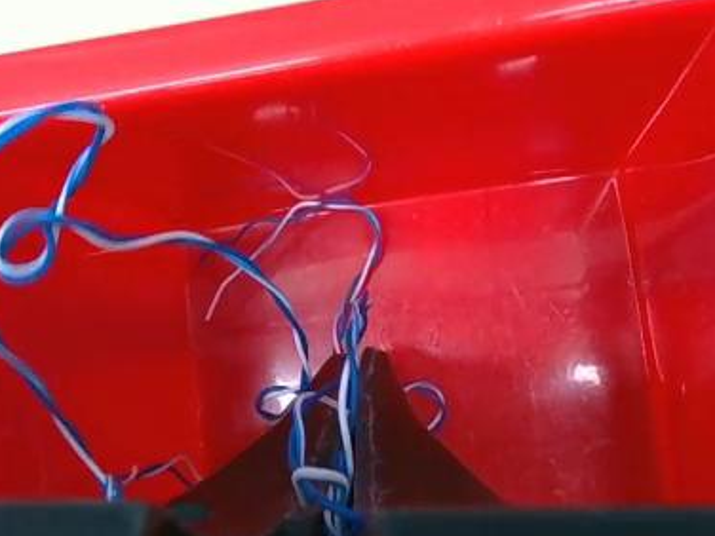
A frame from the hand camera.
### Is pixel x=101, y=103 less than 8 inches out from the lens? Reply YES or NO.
YES.

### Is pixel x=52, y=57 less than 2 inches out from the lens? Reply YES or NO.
NO.

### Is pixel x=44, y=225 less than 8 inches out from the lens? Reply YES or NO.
YES.

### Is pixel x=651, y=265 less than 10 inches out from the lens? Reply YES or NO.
YES.

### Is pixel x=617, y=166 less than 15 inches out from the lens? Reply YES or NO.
YES.

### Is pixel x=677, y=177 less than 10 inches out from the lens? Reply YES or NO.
YES.

